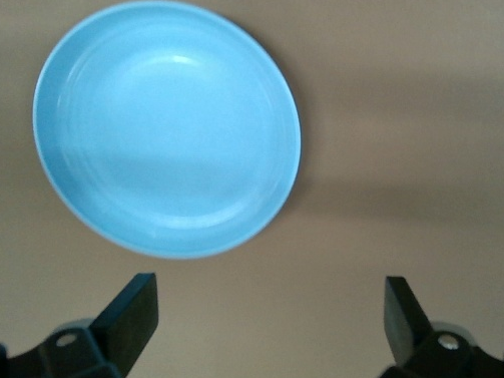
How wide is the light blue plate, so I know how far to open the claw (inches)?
Maybe 7.8 inches.
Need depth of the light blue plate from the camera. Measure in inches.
Around 12.0 inches.
